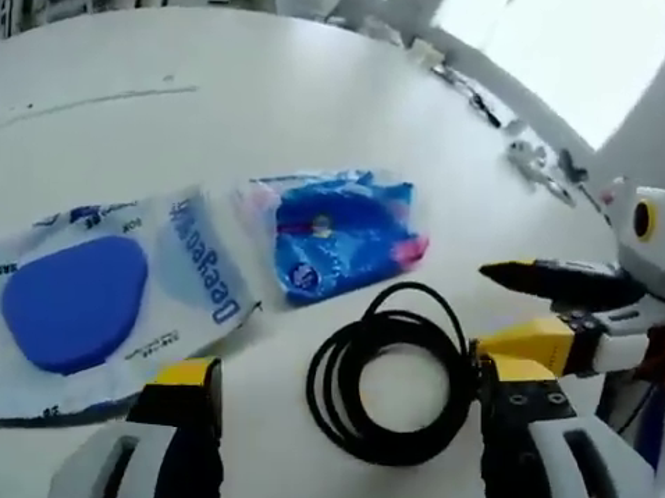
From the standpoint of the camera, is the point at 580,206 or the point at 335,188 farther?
the point at 580,206

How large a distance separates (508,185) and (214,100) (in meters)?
0.492

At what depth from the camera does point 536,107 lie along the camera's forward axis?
1535mm

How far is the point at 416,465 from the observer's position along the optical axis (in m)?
0.141

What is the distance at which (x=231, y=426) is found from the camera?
125 mm

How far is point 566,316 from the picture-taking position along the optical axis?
123mm

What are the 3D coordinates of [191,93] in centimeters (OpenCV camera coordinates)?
(-16.6, -17.8, 28.1)

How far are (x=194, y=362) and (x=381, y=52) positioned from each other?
38.89 inches

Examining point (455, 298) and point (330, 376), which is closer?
point (330, 376)

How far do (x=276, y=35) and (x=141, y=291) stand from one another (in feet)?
2.088

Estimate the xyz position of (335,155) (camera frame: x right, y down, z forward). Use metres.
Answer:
(0.003, -0.098, 0.300)

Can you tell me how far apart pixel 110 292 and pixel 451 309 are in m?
0.229

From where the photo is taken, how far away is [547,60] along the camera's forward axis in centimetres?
134.7

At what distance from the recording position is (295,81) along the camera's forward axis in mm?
388

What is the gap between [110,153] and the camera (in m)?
0.192

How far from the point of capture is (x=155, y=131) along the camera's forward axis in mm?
226

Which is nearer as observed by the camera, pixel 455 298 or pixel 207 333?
pixel 207 333

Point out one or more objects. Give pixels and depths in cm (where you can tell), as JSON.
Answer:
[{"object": "white table", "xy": [216, 86], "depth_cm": 30.7}, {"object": "blue tissue pack", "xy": [333, 234], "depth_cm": 21.6}, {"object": "coiled black cable", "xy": [390, 373]}]
